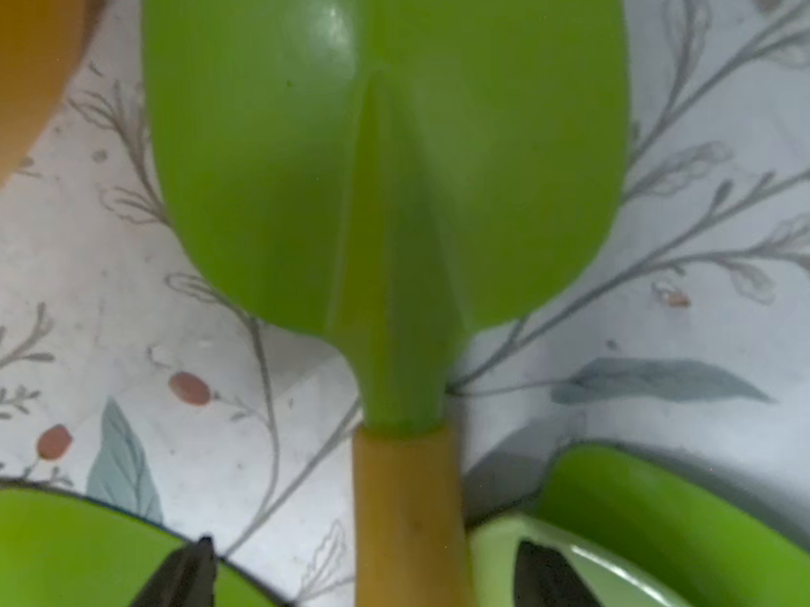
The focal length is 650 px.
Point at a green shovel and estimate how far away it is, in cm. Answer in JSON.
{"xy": [389, 70], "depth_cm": 9.3}
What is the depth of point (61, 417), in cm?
12.4
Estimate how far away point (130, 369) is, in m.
0.121
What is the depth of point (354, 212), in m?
0.097
